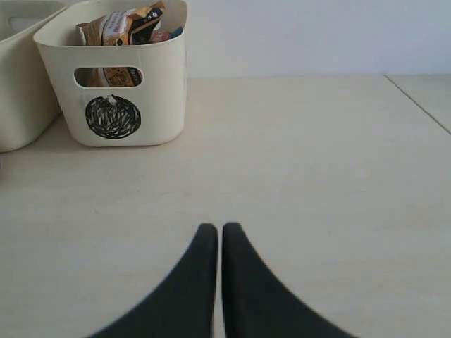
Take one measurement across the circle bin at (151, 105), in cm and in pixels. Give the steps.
Real span ~ 16.1 cm
Edges: (48, 73), (185, 73)
Span in the image = 185 - 48 = 137 px
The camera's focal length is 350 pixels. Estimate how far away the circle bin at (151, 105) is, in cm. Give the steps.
Distance from the camera = focal length * real span / span in the image = 350 * 16.1 / 137 = 41.1 cm
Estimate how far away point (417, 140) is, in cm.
49.5
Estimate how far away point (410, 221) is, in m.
0.37
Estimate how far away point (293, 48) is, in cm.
65.1
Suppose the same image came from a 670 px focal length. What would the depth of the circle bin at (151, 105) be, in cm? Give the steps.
Distance from the camera = focal length * real span / span in the image = 670 * 16.1 / 137 = 78.7 cm
